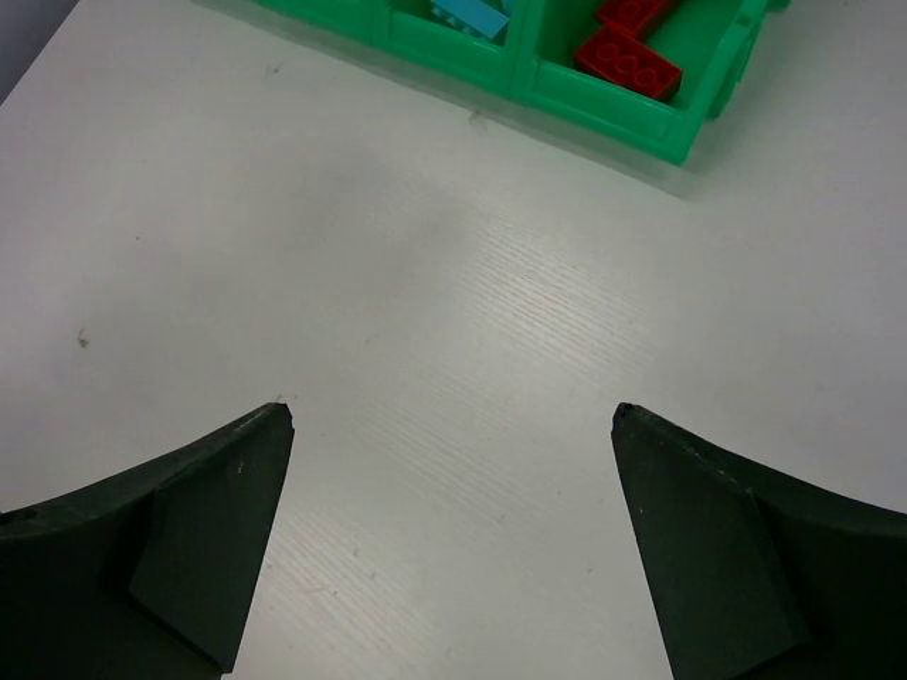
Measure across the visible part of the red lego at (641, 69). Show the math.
True size ≈ 6.7 cm
Edges: (586, 42), (678, 88)
Size in the image = sqrt((678 - 586)^2 + (88 - 42)^2) = 103 px
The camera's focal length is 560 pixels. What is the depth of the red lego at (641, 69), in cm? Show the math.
Depth = focal length * true size / size in the image = 560 * 6.7 / 103 = 36.4 cm
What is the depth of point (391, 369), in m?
0.363
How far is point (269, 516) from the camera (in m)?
0.135
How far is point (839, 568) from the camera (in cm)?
6.0
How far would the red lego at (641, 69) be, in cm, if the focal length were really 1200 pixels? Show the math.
Depth = focal length * true size / size in the image = 1200 * 6.7 / 103 = 78.1 cm
